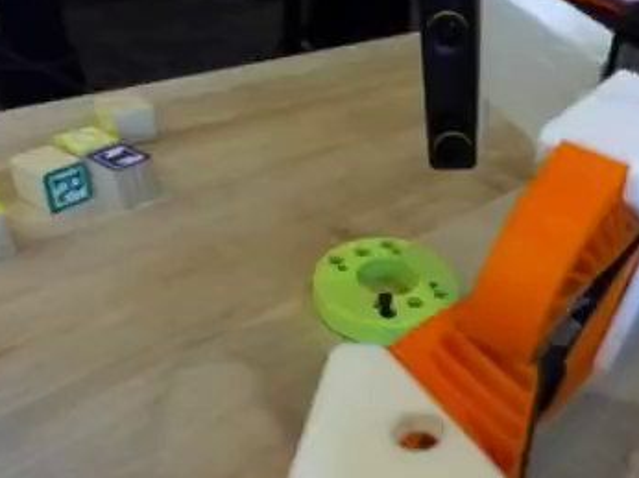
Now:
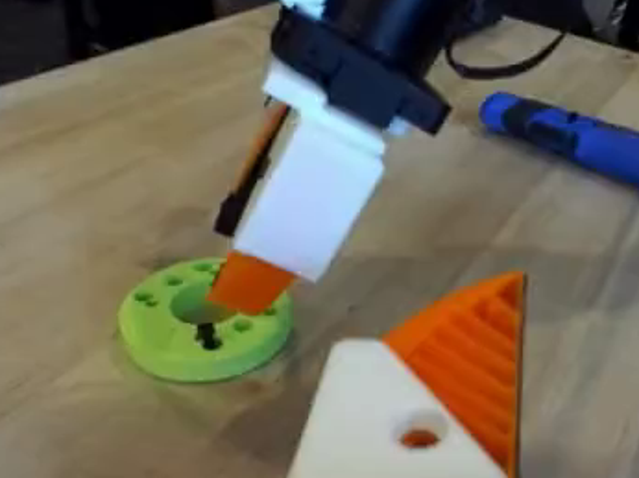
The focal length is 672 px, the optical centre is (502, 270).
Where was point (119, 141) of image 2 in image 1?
[329, 124]
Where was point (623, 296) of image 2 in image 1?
out of view
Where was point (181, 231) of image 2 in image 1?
[371, 211]
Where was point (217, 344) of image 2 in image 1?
[391, 313]
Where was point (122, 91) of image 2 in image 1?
[338, 82]
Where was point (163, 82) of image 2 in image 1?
[372, 79]
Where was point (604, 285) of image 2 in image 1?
out of view
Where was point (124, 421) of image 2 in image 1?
[304, 365]
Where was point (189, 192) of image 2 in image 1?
[380, 179]
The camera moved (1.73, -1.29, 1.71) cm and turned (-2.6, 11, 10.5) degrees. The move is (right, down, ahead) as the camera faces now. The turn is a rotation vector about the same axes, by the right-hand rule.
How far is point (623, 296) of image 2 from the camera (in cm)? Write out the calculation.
Same point in image 1: out of view, so can't triangulate
Depth by eye: about 47.4 cm
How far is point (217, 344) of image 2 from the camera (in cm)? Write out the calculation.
Same point in image 1: (391, 313)
Lens distortion: small
Corrected for the turn = (391, 313) rotated by (2.6, -11, -10.5) degrees = (261, 317)
Parallax in x = 261 - 217 = 44 px
Pixels from centre = 261 - 502 = -241 px
Depth = (focal length * move right - pixels from centre * move ahead) / parallax = (672 * 1.73 - (-241) * 1.71) / 44 = (1162.56 - (-412.11)) / 44 = 1574.67 / 44 = 35.8 cm
